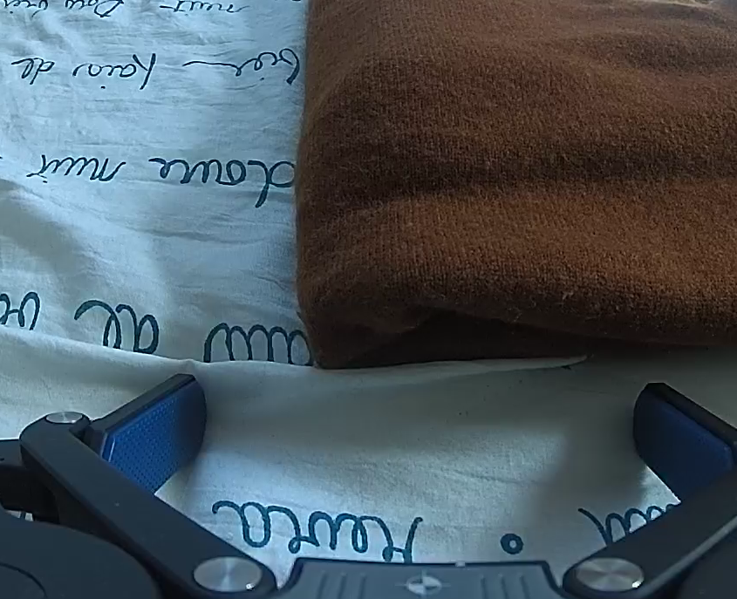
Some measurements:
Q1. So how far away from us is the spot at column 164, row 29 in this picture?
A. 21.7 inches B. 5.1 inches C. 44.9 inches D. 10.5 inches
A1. D.

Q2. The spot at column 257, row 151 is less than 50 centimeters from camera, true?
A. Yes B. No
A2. A.

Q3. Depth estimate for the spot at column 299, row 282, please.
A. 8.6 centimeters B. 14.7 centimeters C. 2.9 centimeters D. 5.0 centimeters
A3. B.

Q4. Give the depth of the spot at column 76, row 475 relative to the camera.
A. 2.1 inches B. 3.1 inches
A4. B.

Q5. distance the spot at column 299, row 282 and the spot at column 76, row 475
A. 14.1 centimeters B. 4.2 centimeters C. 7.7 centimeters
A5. C.

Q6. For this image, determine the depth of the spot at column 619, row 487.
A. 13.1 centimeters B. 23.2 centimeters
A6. A.

